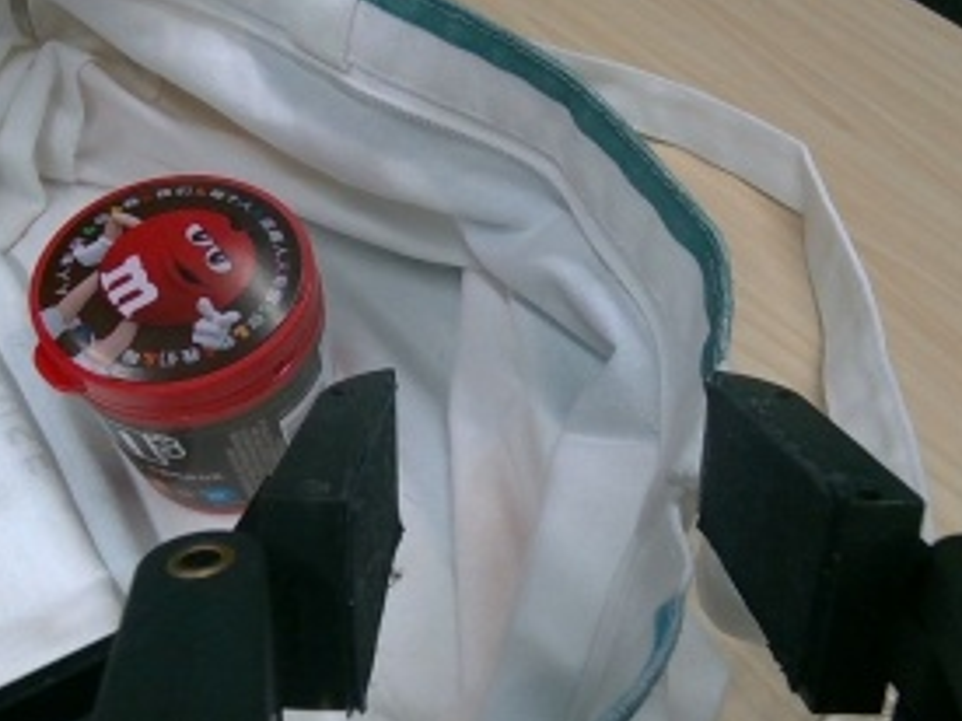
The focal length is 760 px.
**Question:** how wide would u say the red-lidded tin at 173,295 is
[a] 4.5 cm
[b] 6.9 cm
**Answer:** [b]

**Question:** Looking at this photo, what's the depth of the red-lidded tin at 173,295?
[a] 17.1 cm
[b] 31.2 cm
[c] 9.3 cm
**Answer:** [a]

